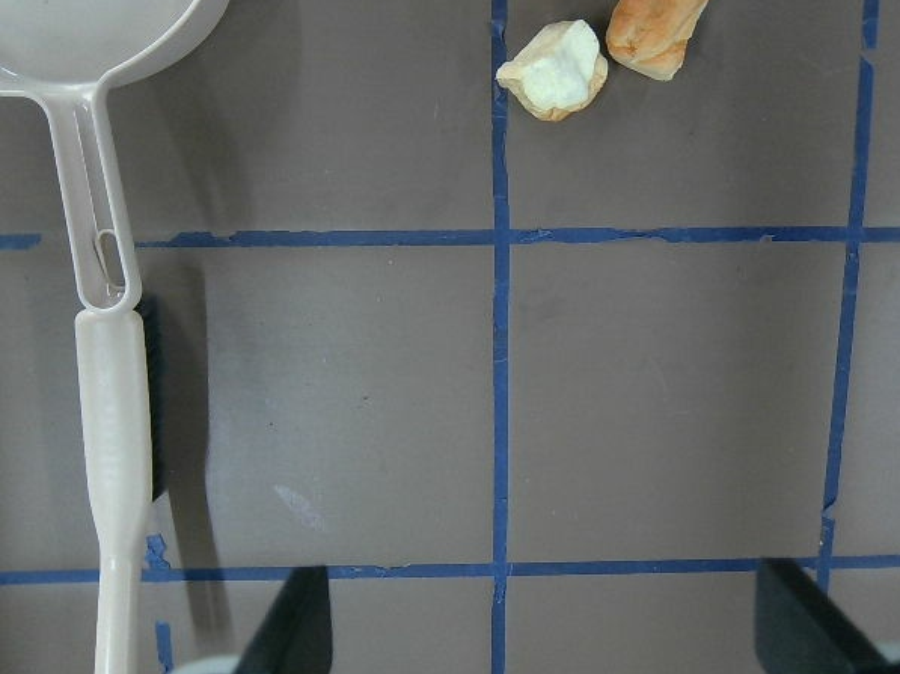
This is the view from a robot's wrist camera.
<question>Estimate how far the handle @ (x=112, y=367) sits to the left or right of the gripper tips.</question>
<answer>Left: 0.237 m</answer>
<question>How far in front of the tool tip does the handle @ (x=112, y=367) sit along the tool axis, ignoring sideways offset?</question>
<answer>About 0.261 m</answer>
<question>In the tool frame, where vertically is the handle @ (x=112, y=367) compared with the gripper's line of pointing?</question>
<answer>Up: 0.004 m</answer>
